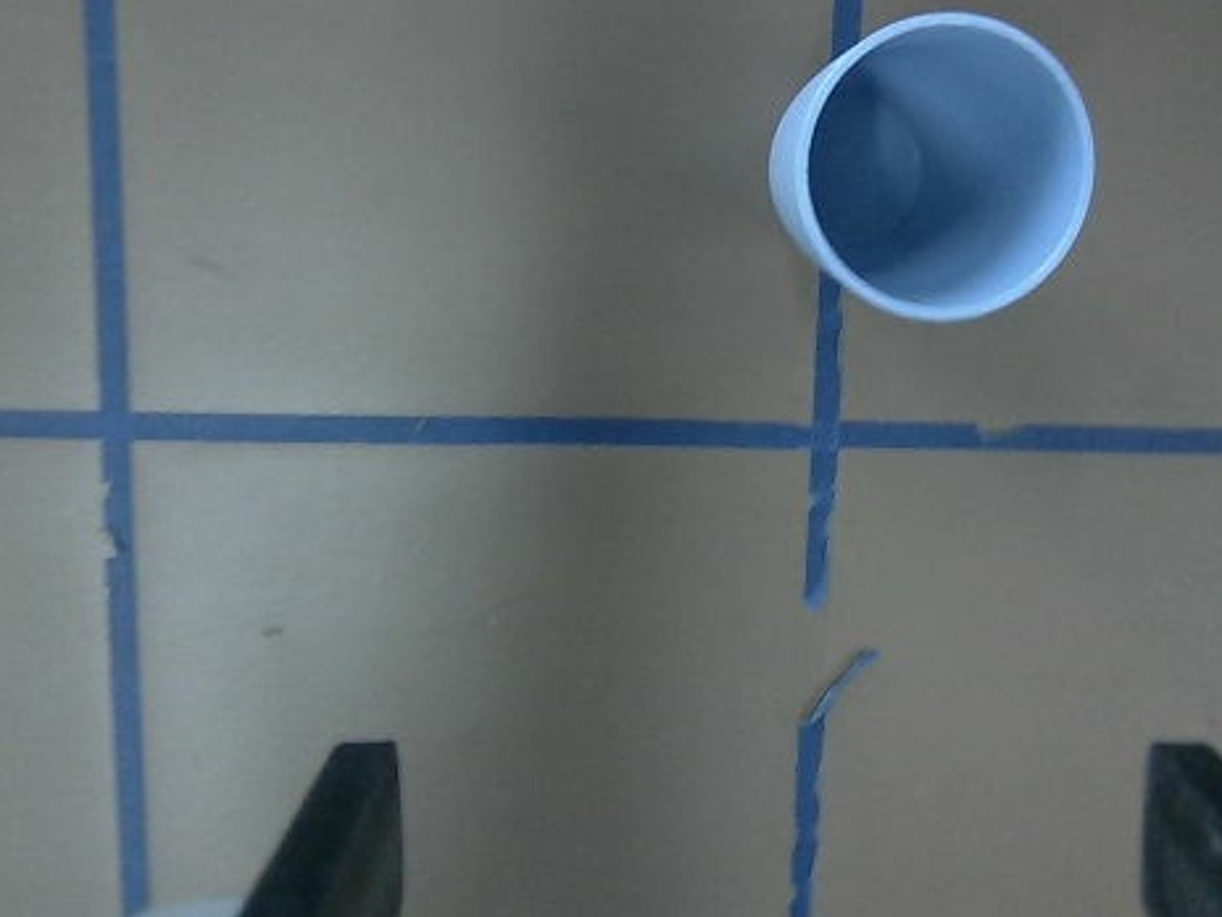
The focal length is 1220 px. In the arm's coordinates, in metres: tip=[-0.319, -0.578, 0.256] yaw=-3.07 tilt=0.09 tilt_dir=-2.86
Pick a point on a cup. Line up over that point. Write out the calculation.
Cup: pixel (933, 156)
Going straight down, the gripper lands at: (641, 431)
Offset right in the image ≈ 0.099 m
Offset up in the image ≈ 0.091 m
Image right, in the arm's axes = (cos(yaw), sin(yaw)) = (cos(-3.07), sin(-3.07)) = (-0.997, -0.072)
Image up, in the arm's axes = (-sin(yaw), cos(yaw)) = (0.072, -0.997)
Move = offset right × image right + offset up × image up = 0.099 × (-0.997, -0.072) + 0.091 × (0.072, -0.997) = (-0.092, -0.098) m
Target = tip + move = (-0.319, -0.578) + (-0.092, -0.098) = (-0.411, -0.676) m
Distance to move = √((-0.092)² + (-0.098)²) = 0.134 m
Lined up already (within 0.02 m)? 0.134 ≥ 0.02, so no
